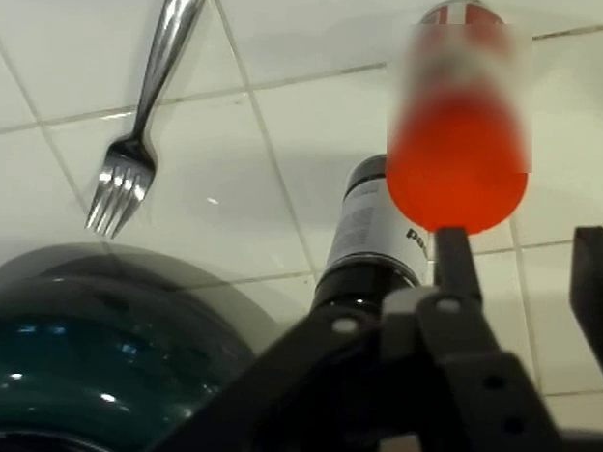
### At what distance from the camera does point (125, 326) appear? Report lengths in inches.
about 15.1in

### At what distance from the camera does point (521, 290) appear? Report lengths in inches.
about 14.5in

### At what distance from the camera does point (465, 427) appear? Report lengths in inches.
about 3.5in

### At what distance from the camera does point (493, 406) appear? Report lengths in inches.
about 3.6in

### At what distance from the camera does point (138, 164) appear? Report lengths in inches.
about 14.4in

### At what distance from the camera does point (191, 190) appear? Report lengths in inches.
about 14.9in

